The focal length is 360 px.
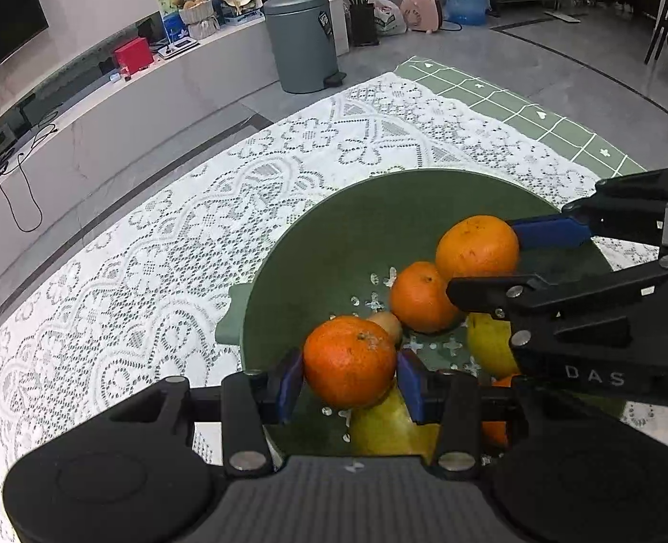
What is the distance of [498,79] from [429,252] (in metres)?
1.447

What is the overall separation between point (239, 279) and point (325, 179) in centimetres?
13.1

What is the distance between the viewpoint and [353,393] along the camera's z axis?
0.456 feet

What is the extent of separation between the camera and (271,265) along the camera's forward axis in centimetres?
18.7

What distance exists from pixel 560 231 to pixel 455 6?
2.282m

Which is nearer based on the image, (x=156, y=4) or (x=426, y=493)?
(x=426, y=493)

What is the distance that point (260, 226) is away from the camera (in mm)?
317

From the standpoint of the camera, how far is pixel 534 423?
6.5 cm

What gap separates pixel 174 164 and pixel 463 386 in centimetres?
130.4

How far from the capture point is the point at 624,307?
0.266 ft

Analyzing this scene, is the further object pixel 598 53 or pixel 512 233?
pixel 598 53

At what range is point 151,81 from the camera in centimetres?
106.5

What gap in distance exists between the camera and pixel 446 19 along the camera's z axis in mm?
1743

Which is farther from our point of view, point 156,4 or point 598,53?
point 598,53

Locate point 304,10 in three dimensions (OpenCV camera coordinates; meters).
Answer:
(-0.120, -0.929, 1.017)

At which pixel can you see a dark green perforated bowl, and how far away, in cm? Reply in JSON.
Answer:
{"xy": [351, 231], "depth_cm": 22.3}

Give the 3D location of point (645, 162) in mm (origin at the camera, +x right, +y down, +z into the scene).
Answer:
(1149, -411, 889)

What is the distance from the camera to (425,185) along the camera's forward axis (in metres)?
0.215
